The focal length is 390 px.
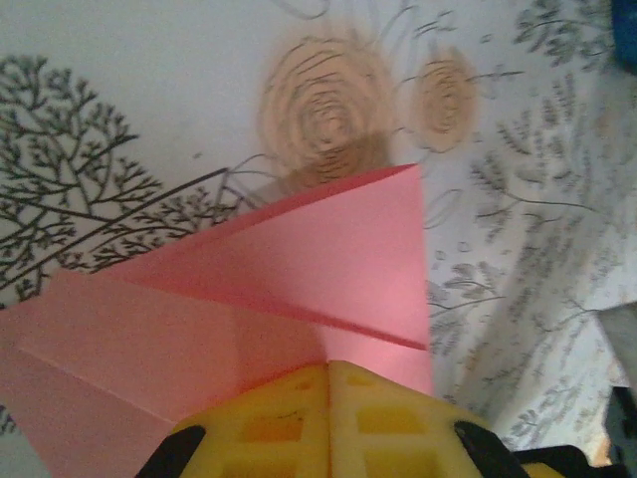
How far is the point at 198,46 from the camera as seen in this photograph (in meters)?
0.071

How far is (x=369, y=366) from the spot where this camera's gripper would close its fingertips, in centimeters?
1.7

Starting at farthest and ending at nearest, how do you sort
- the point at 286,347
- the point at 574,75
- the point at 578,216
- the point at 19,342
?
the point at 578,216 > the point at 574,75 > the point at 286,347 > the point at 19,342

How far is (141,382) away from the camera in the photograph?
71 mm

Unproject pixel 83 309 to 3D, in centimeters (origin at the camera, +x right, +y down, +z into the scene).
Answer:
(-4.0, 1.2, 6.5)

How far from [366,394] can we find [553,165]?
14.0cm

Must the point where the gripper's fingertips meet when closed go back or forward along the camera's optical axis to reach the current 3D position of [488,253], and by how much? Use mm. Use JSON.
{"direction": "forward", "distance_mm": 51}

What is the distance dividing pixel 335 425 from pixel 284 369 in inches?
1.04

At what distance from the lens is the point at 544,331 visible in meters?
0.190

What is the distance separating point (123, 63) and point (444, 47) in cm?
8.6

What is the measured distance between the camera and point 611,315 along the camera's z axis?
0.103 metres

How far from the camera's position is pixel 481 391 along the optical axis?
6.42 inches

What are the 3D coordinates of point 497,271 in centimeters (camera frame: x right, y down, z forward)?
(6.9, 1.2, 15.1)

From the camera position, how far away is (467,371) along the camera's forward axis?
0.500 feet

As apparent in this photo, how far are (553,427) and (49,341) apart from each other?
0.260 meters

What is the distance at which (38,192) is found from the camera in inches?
2.42

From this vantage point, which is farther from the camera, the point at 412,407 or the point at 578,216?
the point at 578,216

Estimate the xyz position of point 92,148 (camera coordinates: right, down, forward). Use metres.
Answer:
(-0.039, -0.015, 0.065)

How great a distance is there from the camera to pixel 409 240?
10.4 centimetres

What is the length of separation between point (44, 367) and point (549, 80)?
0.178m

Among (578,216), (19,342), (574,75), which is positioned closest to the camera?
(19,342)

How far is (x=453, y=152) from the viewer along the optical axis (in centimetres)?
12.1

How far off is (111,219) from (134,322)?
0.019 m

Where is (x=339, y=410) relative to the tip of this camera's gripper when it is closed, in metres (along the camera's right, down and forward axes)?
(0.001, -0.004, -0.026)

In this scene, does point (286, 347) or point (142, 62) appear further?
point (286, 347)

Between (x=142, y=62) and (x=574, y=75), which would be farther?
(x=574, y=75)

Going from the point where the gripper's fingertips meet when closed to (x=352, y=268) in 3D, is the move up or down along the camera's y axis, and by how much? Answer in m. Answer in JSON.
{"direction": "up", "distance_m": 0.027}
